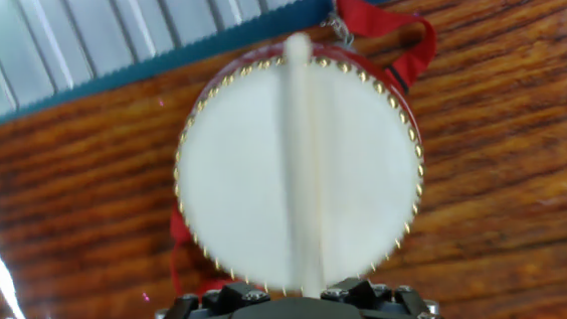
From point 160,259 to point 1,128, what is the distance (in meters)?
0.186

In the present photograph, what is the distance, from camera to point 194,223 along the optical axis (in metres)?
0.309

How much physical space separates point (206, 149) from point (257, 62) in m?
0.064

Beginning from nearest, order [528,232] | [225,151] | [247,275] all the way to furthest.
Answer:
[225,151] → [247,275] → [528,232]

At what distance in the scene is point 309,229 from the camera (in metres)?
0.300

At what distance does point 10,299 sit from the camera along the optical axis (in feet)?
1.517

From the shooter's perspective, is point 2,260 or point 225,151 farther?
point 2,260

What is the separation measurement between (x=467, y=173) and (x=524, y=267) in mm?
107

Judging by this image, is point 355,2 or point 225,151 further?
point 355,2

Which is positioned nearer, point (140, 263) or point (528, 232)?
point (528, 232)

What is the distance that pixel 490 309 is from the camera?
428 millimetres

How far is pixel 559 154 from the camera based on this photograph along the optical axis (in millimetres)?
390

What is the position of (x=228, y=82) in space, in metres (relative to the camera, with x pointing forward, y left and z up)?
(0.284, 0.034, 0.048)

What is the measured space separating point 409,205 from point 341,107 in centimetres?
8.0

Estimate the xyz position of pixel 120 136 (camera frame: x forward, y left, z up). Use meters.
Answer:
(0.416, 0.147, 0.021)

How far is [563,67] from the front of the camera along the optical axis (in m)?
0.374

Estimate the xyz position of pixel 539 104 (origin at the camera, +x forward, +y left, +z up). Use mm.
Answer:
(382, -217, 47)

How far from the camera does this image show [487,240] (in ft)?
1.352

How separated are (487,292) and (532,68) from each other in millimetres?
208

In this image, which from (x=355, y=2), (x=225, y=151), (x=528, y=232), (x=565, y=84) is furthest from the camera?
(x=528, y=232)

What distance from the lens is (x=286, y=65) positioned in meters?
0.278

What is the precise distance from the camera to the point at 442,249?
0.417 m

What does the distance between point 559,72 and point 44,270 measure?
504 mm
